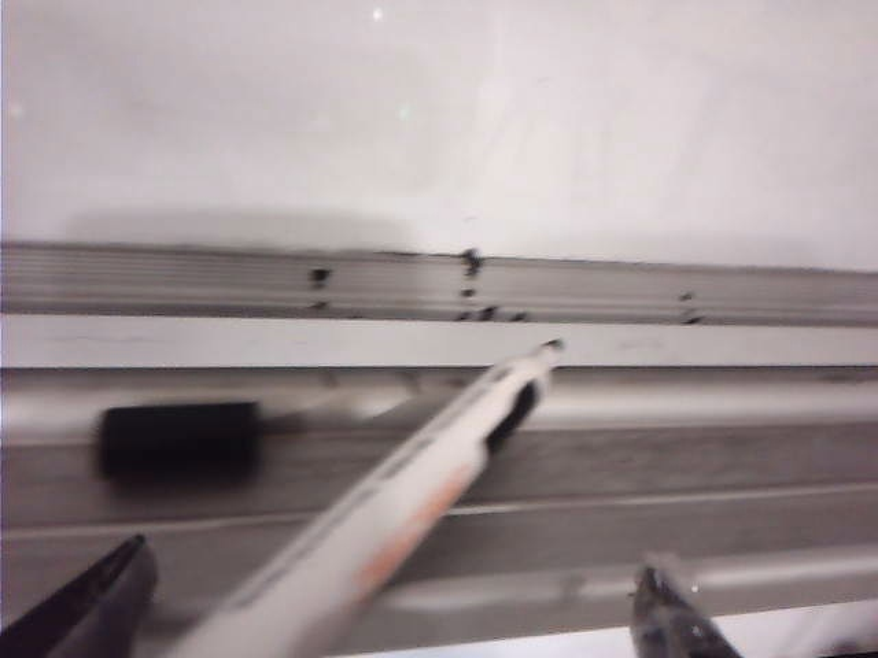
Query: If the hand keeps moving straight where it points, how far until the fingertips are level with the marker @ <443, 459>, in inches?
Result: 1.0 in in the pointing direction.
